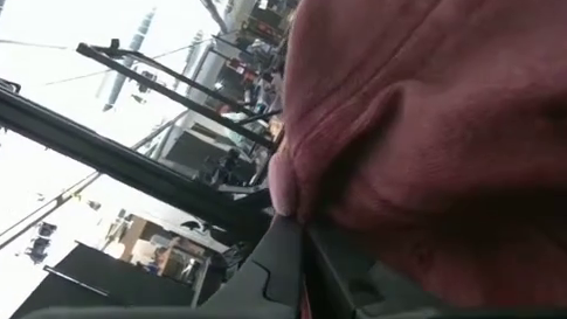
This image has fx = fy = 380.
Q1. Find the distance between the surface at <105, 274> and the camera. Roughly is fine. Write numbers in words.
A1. two hundred sixty-one centimetres

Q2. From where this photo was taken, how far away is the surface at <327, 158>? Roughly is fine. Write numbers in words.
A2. ten centimetres

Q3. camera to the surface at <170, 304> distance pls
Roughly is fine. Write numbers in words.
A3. two hundred sixty-eight centimetres

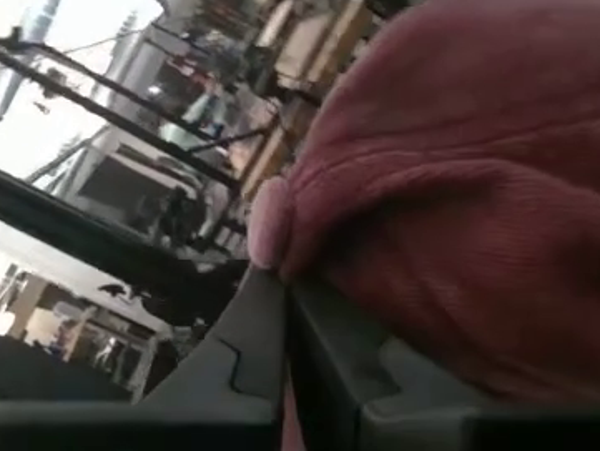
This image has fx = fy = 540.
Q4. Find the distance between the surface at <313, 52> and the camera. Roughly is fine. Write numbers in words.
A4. one hundred eighty-one centimetres

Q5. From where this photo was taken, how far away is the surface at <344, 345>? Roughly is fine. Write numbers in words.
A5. seven centimetres

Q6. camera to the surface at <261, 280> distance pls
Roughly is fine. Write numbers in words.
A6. nine centimetres

